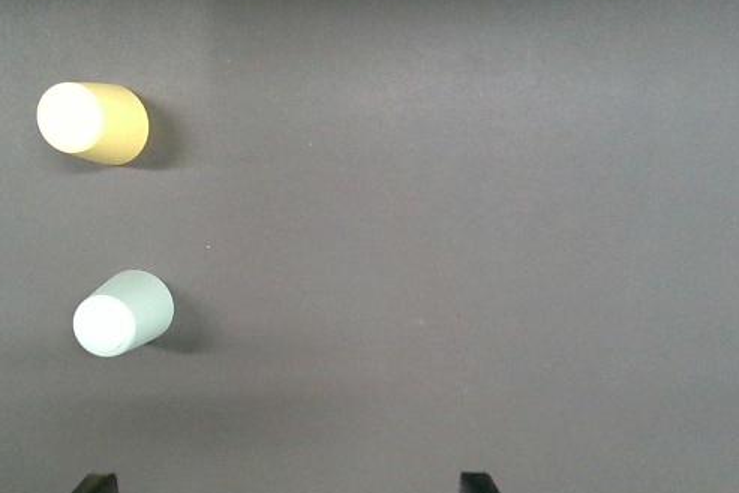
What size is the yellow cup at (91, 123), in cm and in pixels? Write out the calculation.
True size ≈ 9.9 cm
Opposite edges: (38, 123), (147, 123)
Apparent size = 147 − 38 = 109 px
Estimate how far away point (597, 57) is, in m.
0.52
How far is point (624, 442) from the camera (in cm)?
59.4
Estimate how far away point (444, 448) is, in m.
0.60
